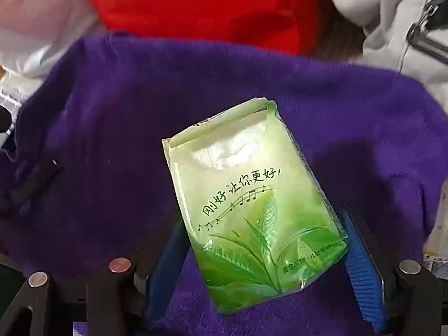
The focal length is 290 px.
the green tissue pack at pixel column 254, row 205 grasp width (cm):
4.9
the purple towel at pixel column 212, row 105 ↔ the green tissue pack at pixel column 254, row 205 distance (cm):
13.7
